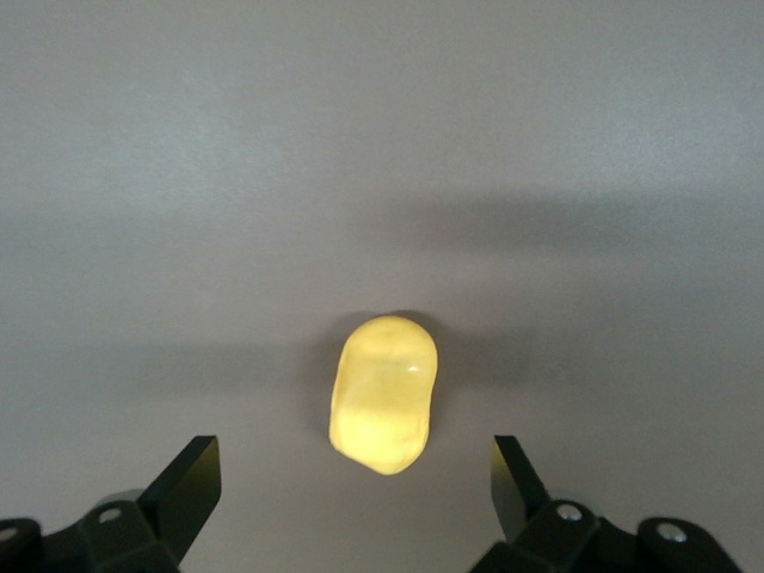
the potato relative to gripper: right: 0.3 inches / up: 0.1 inches / forward: 3.1 inches
